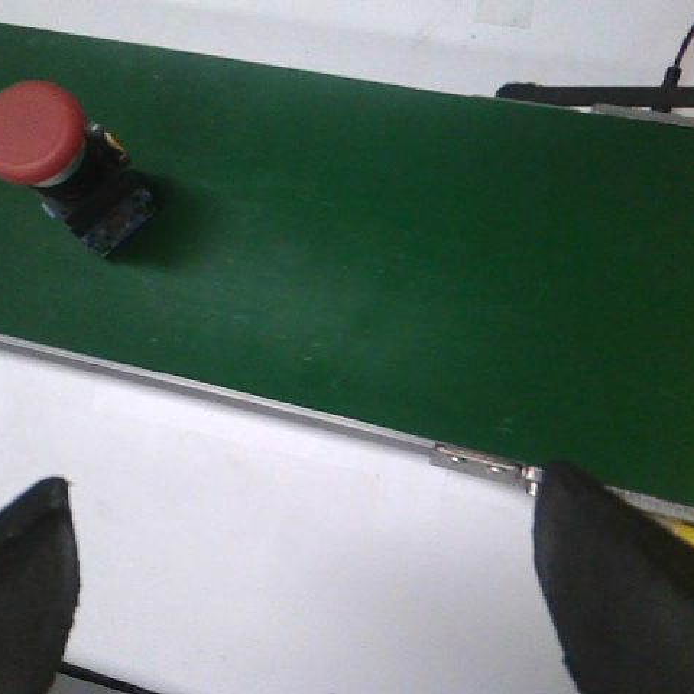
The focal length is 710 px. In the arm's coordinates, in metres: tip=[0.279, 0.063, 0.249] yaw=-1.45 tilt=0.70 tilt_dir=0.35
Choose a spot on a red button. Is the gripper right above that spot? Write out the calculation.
Red button: at (32, 123)
Going straight down, the gripper lands at: (402, 546)
Gap right in the image ~ -0.106 m
Gap up in the image ~ 0.140 m
Image right, in the arm's axes = (cos(yaw), sin(yaw)) = (cos(-1.45), sin(-1.45)) = (0.121, -0.993)
Image up, in the arm's axes = (-sin(yaw), cos(yaw)) = (0.993, 0.121)
Move = gap right * image right + gap up * image up = -0.106 * (0.121, -0.993) + 0.140 * (0.993, 0.121) = (0.126, 0.122) m
Target = tip + move = (0.279, 0.063) + (0.126, 0.122) = (0.405, 0.185) m
Length of the move = sqrt(0.126**2 + 0.122**2) = 0.175 m
Lined up (within 0.02 m)? 0.175 >= 0.02, so no
